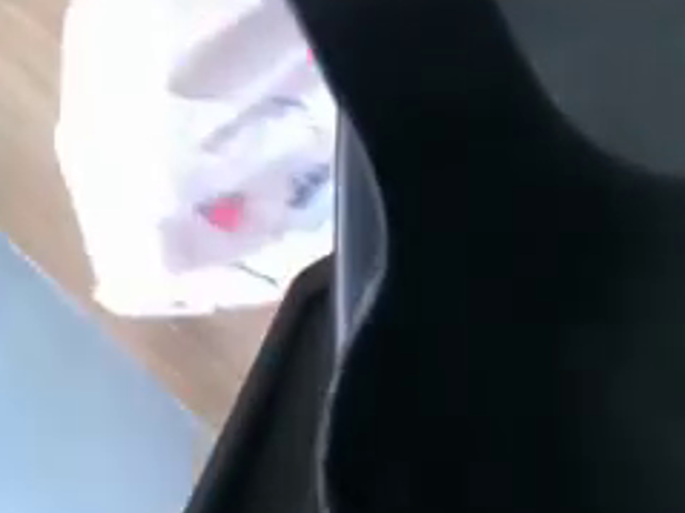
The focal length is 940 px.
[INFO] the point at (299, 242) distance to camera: 48 cm.
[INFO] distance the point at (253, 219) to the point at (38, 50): 27 cm.
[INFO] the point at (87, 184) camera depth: 49 cm.
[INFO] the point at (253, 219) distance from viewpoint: 54 cm.
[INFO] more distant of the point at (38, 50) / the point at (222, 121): The point at (38, 50).
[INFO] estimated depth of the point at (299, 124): 56 cm.
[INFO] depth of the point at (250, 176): 56 cm.
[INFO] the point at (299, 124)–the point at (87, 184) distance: 13 cm.
